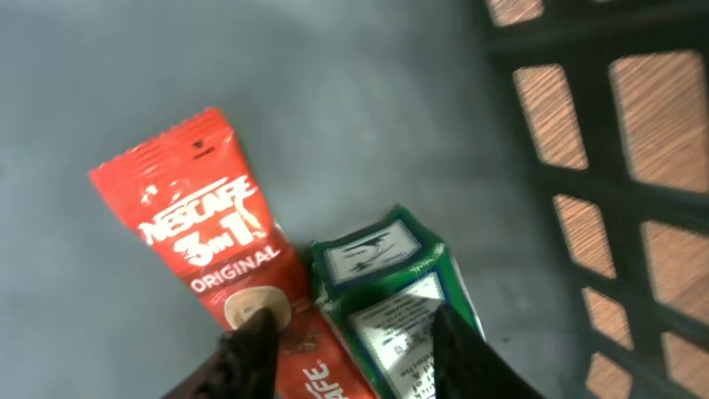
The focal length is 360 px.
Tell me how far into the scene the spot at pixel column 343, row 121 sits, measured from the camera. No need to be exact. Roughly 10 cm.
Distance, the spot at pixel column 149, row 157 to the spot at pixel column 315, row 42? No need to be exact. Approximately 5 cm.
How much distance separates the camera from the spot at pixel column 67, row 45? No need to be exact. The spot at pixel column 67, row 45 sits about 8 cm away.
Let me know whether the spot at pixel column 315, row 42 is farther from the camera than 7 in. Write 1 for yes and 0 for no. 0
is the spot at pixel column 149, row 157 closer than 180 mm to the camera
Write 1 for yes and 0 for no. 1
